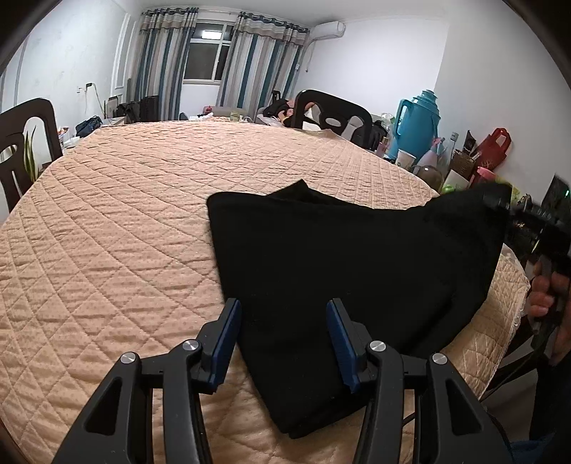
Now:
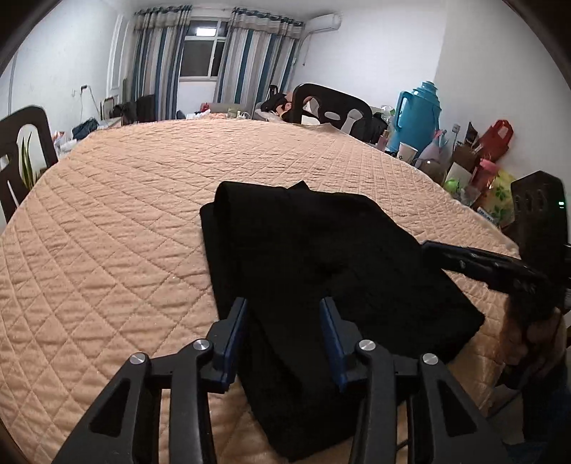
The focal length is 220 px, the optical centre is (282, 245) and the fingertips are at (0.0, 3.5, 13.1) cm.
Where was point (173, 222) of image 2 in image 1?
[178, 214]
